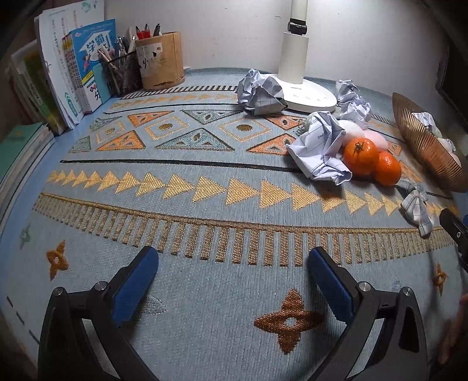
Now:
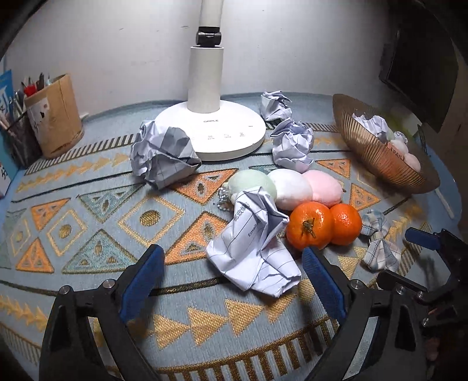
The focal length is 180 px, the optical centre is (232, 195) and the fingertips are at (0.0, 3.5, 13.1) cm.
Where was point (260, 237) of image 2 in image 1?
[324, 145]
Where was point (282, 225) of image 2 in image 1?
[341, 134]
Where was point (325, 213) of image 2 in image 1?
[372, 146]
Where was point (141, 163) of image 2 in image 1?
[244, 95]
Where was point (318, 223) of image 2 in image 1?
[366, 148]
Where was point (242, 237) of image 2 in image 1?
[314, 136]
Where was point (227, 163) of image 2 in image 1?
[305, 115]
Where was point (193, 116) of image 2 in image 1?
[282, 83]
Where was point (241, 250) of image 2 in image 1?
[311, 145]
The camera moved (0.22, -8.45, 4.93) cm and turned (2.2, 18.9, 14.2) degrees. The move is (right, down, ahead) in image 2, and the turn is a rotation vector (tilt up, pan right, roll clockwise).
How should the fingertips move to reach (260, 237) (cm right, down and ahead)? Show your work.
Match in image 1: (324, 145)
Lens distortion: too large to triangulate
Depth ≈ 12.0 cm
Right of the camera = (x - centre x) × depth / focal length = (260 - 232) × 12.0 / 180 = 1.9 cm
Down from the camera = (y - centre y) × depth / focal length = (237 - 195) × 12.0 / 180 = 2.8 cm
From the fingertips = (right, down, depth) - fingertips = (1.9, 2.8, 12.0) - (0.0, 3.5, 13.1) = (1.9, -0.7, -1.1) cm
Would closing now pinch that exact spot? yes
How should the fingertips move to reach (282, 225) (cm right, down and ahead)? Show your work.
Match in image 1: (341, 134)
Lens distortion: too large to triangulate
Depth ≈ 11.1 cm
Right of the camera = (x - centre x) × depth / focal length = (282 - 232) × 11.1 / 180 = 3.1 cm
Down from the camera = (y - centre y) × depth / focal length = (225 - 195) × 11.1 / 180 = 1.9 cm
From the fingertips = (right, down, depth) - fingertips = (3.1, 1.9, 11.1) - (0.0, 3.5, 13.1) = (3.1, -1.6, -2.0) cm
Would closing now pinch that exact spot? no
